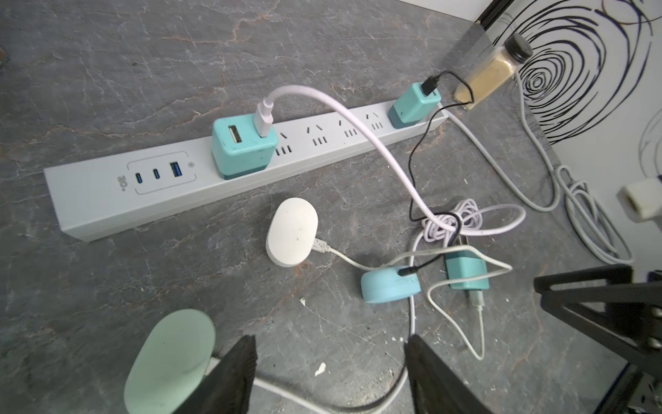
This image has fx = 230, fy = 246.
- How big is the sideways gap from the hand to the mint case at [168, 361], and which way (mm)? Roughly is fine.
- 101 millimeters to the left
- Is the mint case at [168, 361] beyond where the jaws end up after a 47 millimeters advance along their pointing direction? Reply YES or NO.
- NO
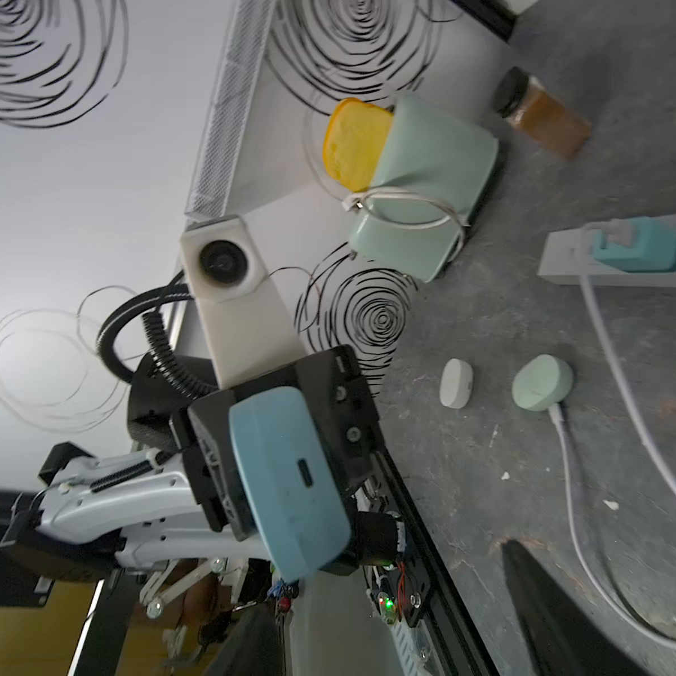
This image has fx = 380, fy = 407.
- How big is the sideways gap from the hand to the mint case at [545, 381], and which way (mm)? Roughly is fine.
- 142 millimeters to the right
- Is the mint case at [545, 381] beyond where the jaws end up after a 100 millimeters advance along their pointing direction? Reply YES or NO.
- YES
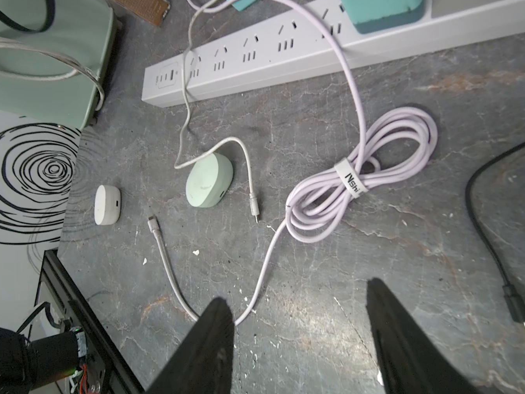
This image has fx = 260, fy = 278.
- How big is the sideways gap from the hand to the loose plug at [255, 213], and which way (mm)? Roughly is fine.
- 43 millimeters to the left
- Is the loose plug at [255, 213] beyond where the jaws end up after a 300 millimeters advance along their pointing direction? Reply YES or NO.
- NO
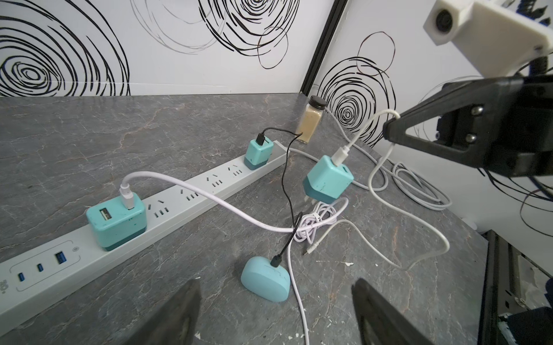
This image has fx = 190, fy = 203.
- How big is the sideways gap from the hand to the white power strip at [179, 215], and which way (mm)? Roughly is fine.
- 121 millimeters to the left
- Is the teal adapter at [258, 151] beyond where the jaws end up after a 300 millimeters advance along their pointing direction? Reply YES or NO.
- NO
